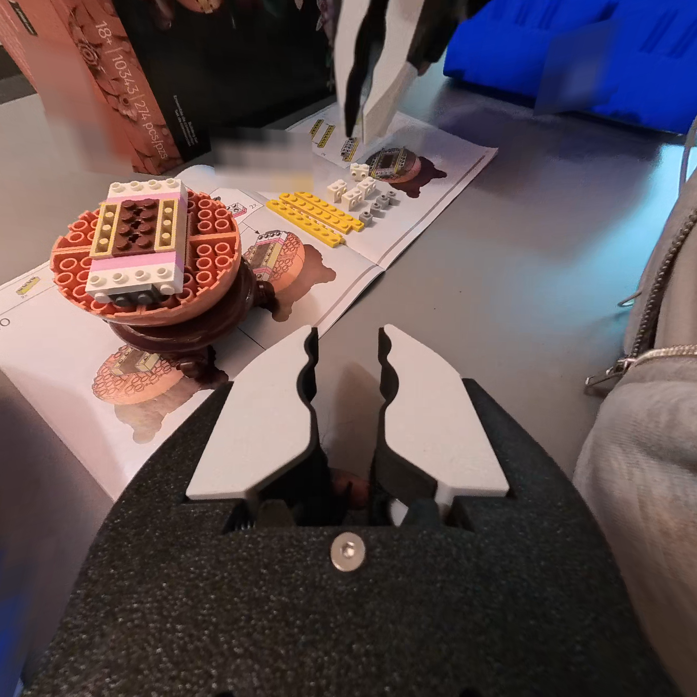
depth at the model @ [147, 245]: 0.12 meters
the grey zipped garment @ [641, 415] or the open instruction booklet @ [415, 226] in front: the grey zipped garment
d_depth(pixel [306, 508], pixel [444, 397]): 0.05 meters
